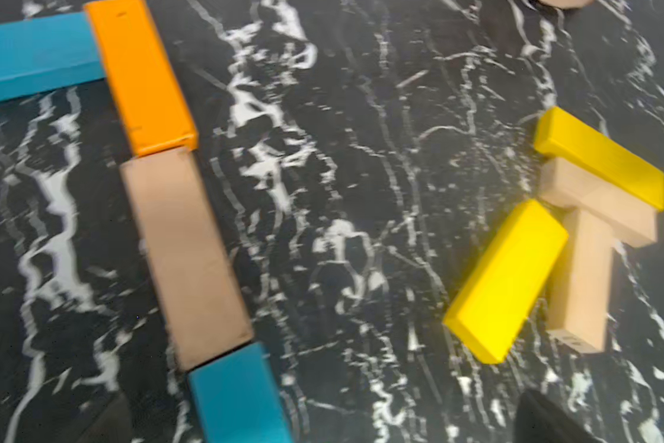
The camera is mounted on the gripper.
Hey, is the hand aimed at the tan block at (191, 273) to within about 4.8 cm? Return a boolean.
false
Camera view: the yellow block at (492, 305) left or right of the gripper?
right
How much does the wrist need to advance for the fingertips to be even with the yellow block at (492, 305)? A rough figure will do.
about 9 cm
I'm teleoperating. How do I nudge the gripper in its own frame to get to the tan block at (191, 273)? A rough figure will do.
left: 6 cm; down: 2 cm; forward: 7 cm
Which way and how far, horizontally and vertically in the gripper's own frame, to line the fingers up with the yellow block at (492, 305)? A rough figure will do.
right: 9 cm; down: 5 cm
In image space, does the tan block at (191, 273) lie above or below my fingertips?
above
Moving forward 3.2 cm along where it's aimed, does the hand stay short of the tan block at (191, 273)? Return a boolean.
true
